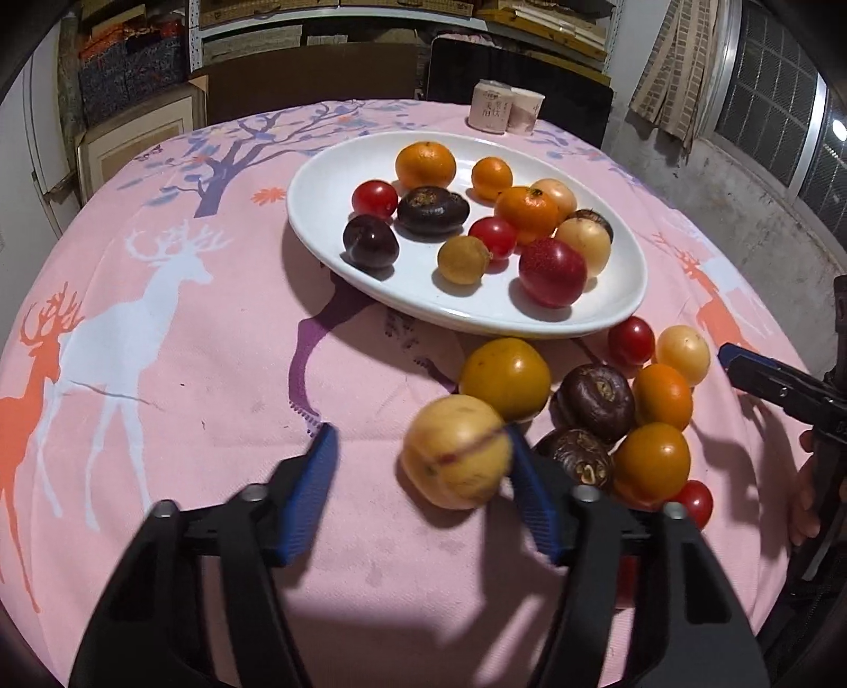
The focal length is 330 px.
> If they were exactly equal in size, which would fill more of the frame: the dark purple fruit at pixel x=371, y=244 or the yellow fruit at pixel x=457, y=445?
The yellow fruit.
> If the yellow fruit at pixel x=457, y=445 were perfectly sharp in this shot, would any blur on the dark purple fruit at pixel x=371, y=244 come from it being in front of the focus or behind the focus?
Behind the focus.
